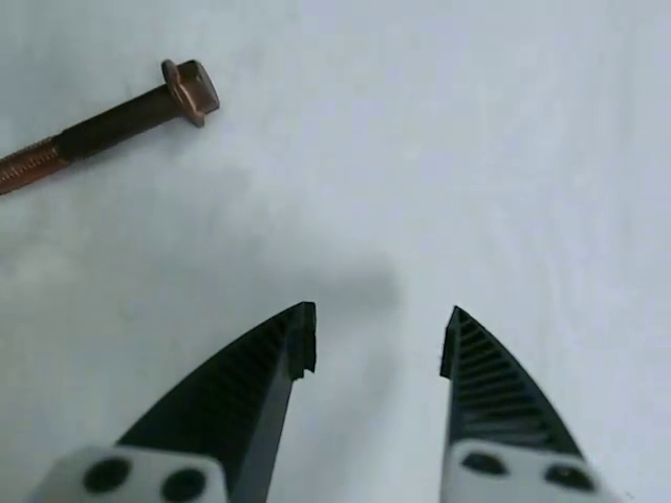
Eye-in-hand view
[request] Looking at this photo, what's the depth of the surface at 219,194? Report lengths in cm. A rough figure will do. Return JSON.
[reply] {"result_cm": 15}
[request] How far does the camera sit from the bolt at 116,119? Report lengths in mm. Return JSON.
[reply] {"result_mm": 139}
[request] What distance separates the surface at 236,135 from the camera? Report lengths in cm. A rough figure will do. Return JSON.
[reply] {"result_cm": 15}
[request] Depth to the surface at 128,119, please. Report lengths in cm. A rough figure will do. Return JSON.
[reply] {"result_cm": 14}
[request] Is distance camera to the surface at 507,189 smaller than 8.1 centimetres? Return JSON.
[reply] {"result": false}
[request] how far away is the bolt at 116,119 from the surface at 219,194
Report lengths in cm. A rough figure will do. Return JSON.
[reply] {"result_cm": 4}
